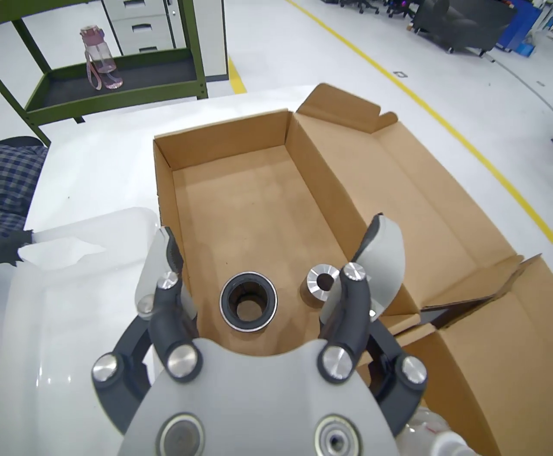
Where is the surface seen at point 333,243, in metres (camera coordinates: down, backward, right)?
(0.033, -0.283, 0.088)

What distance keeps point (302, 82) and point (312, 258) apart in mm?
1832

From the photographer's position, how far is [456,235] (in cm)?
31.1

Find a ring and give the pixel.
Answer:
[247, 302]

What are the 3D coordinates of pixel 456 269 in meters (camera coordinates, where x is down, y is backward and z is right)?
(0.064, -0.249, 0.242)

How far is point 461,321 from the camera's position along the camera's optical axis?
0.184 m

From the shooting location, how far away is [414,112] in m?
1.548

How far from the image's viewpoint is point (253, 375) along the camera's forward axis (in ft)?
0.180

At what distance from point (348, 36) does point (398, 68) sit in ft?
2.778

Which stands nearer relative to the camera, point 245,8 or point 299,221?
point 299,221

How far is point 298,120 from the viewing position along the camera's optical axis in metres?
0.310

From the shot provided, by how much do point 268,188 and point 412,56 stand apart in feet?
10.049

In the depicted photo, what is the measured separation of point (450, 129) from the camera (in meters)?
1.469

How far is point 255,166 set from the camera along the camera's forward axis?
1.146ft

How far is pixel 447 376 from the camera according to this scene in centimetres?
16.9

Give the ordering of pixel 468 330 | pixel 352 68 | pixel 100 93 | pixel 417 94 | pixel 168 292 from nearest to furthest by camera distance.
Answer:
pixel 168 292, pixel 468 330, pixel 100 93, pixel 417 94, pixel 352 68

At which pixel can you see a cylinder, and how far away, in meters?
(323, 281), 0.218 meters

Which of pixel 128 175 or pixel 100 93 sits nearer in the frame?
pixel 128 175

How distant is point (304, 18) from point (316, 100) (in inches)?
133.07
